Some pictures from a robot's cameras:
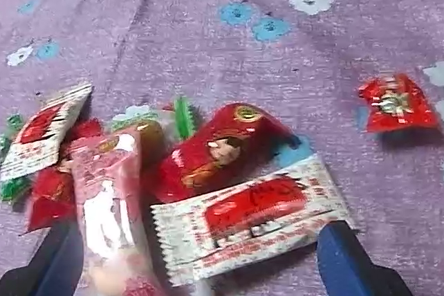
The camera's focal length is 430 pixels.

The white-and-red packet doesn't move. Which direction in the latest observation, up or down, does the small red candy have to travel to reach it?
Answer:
Down.
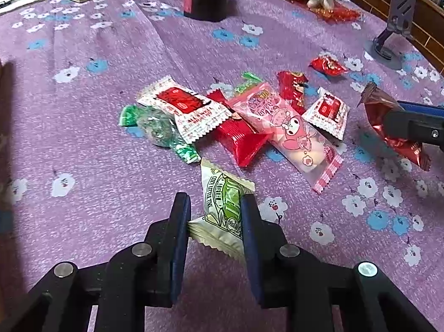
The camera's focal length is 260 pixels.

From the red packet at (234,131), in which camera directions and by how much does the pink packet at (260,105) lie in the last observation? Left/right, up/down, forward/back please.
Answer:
Right 2.0 cm, up 2.0 cm, forward 1.1 cm.
